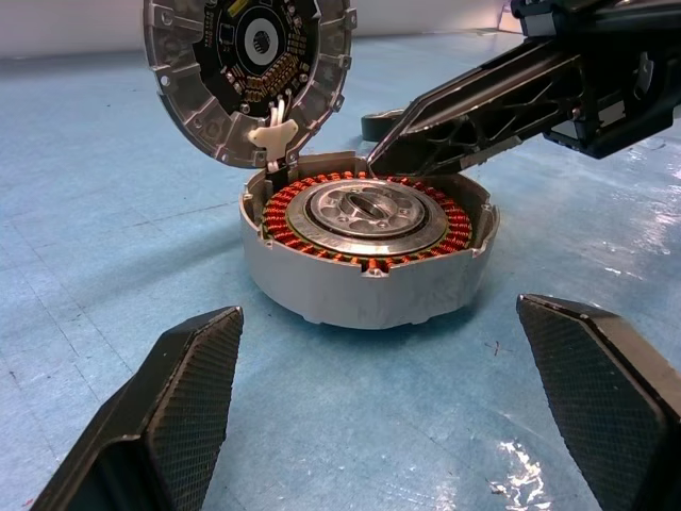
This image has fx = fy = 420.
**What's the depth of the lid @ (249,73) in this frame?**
Maybe 145 mm.

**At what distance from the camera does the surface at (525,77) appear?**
Somewhere near 121 mm.

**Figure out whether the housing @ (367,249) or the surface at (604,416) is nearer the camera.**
The closer one is the surface at (604,416).

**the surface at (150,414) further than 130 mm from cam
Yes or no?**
No.

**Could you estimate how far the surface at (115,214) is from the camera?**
183 mm.

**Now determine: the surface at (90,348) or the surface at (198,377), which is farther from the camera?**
It's the surface at (90,348).

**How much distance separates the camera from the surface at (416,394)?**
It's about 118 mm away.

